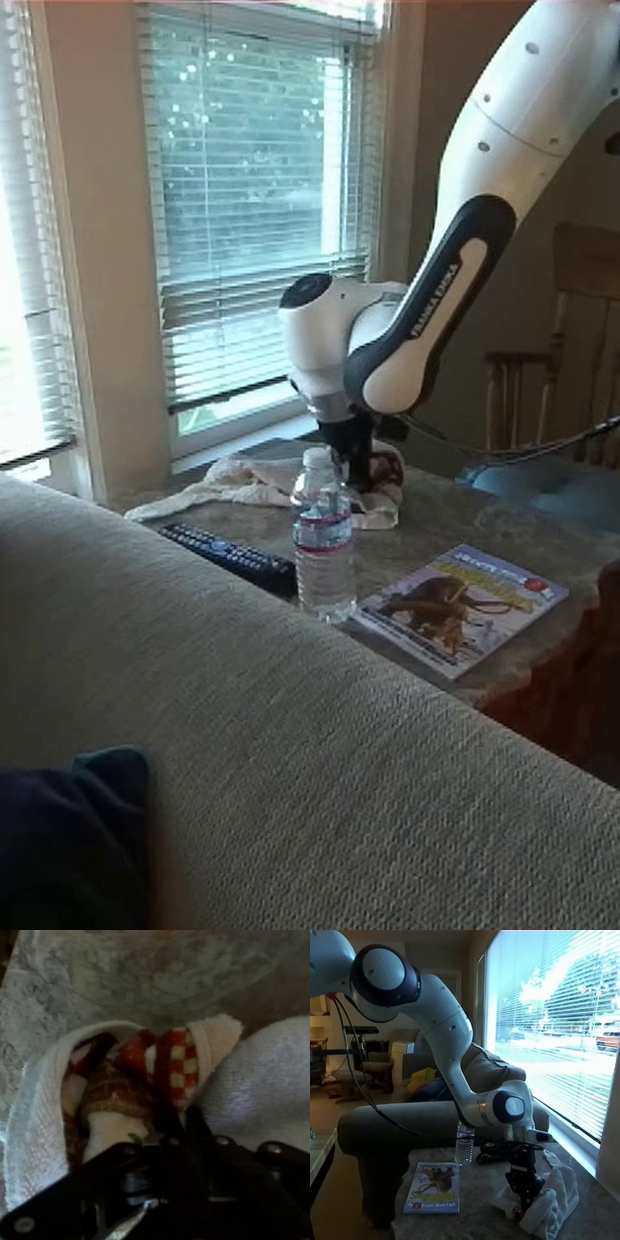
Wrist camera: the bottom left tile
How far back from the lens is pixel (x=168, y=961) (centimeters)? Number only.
17.7
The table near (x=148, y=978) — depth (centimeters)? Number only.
18.1
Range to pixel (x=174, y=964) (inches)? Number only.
6.9
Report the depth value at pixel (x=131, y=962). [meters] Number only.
0.183
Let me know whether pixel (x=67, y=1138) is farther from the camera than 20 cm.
No.
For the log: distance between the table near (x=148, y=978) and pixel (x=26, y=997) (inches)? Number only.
3.4
